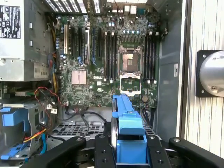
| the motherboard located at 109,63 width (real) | 12.3 inches |
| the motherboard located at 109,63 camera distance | 16.9 inches |
